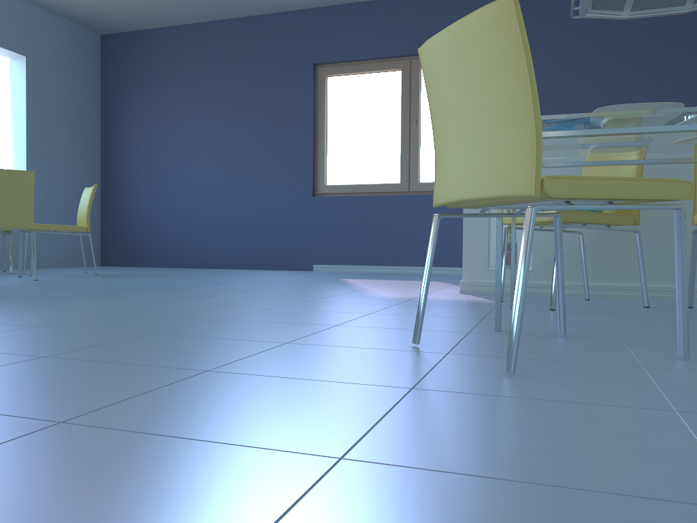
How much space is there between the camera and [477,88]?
1.22m

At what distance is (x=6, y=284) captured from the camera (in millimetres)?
3432

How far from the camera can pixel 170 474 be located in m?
0.61

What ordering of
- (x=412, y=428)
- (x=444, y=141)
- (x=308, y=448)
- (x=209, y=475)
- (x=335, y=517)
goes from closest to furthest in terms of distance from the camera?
1. (x=335, y=517)
2. (x=209, y=475)
3. (x=308, y=448)
4. (x=412, y=428)
5. (x=444, y=141)

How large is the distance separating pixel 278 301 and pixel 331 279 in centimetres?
178

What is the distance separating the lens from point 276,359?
4.09 ft

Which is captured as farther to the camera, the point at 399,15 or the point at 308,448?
the point at 399,15

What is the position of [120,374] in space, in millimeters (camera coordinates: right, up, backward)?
(-412, -203, -1089)

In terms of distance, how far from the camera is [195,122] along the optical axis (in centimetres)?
617

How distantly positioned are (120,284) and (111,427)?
118 inches

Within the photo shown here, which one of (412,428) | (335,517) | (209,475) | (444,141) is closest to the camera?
(335,517)

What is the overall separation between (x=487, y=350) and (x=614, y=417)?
21.4 inches

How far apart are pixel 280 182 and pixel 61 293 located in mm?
3199

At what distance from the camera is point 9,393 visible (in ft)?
3.09

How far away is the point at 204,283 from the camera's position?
373 cm

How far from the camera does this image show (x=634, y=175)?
242cm

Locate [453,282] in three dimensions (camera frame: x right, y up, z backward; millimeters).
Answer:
(722, -142, -4142)

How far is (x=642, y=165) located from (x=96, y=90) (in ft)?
19.1

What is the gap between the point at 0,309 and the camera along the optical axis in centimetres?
214

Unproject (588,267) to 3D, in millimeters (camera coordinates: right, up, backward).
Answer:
(1169, -32, -2942)

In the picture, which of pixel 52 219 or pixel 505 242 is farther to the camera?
pixel 52 219

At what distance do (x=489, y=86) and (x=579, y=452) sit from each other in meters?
0.75

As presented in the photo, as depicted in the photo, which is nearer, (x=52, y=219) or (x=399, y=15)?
(x=399, y=15)
